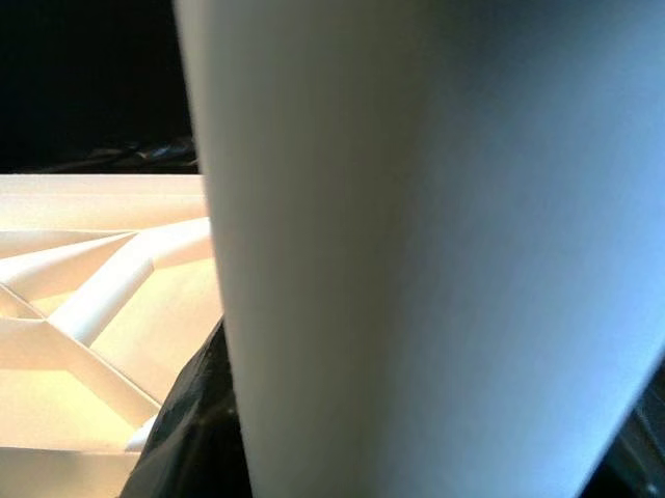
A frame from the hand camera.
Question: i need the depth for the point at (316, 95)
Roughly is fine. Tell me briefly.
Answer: I'd say 0.05 meters.

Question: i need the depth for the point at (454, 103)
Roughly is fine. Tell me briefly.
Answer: I'd say 0.04 meters.

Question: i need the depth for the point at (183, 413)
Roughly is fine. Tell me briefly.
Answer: I'd say 0.06 meters.

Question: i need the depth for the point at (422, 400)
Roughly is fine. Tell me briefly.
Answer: I'd say 0.06 meters.

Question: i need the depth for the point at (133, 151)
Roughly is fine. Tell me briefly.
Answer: I'd say 0.48 meters.

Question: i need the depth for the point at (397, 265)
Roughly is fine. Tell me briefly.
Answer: I'd say 0.05 meters.

